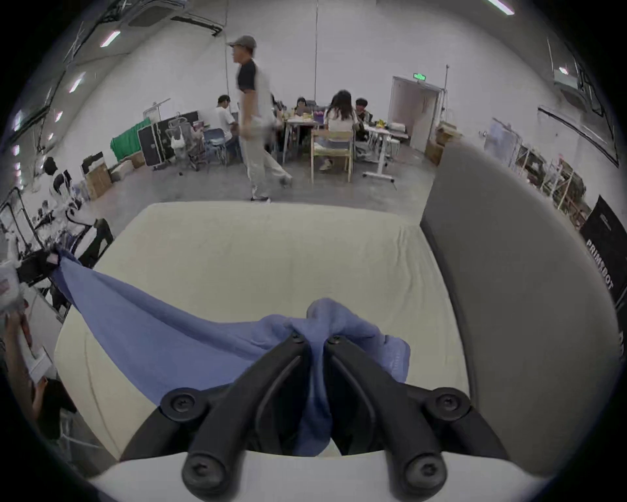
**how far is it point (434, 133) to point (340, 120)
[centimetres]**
~422.4 centimeters

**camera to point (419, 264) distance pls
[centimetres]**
~70.7 centimeters

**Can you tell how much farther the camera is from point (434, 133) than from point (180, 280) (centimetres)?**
~329.0 centimeters

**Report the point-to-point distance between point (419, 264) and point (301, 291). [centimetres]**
~50.6 centimeters

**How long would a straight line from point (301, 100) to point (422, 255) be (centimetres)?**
~412.1 centimeters

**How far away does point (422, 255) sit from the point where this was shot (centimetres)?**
~74.6 centimeters

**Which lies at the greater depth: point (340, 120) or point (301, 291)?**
Point (340, 120)

